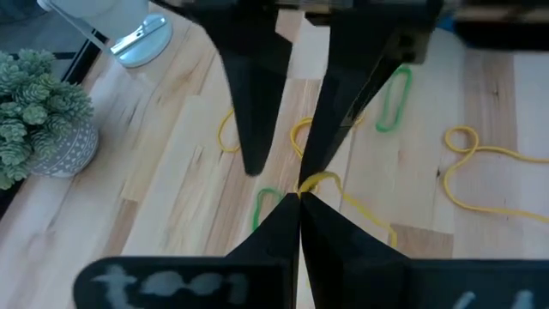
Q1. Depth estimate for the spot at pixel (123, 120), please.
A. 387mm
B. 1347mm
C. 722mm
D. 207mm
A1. A.

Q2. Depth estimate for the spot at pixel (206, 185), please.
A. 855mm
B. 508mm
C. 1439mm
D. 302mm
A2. D.

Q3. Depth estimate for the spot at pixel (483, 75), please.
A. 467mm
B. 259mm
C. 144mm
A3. B.

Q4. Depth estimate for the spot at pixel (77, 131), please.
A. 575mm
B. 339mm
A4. B.

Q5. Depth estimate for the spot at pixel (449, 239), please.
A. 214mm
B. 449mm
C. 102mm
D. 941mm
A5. A.

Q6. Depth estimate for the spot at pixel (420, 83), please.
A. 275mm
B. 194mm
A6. A.

